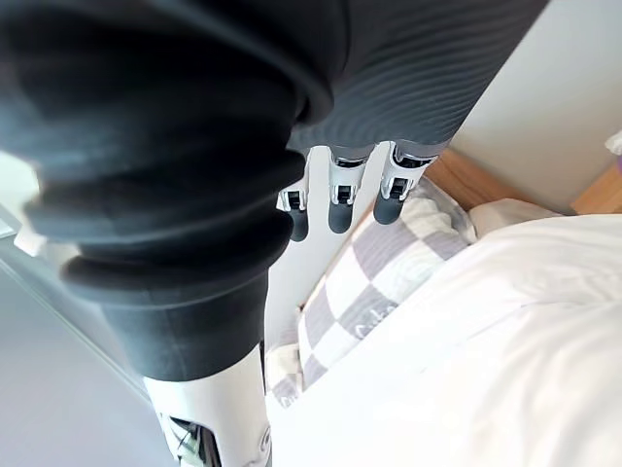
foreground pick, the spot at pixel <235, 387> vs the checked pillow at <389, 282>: the spot at pixel <235, 387>
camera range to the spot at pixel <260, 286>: 67mm
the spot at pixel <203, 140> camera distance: 48mm
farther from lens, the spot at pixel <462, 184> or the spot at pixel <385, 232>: the spot at pixel <462, 184>
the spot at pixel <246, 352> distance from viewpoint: 69mm
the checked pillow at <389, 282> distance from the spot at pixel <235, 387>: 549mm
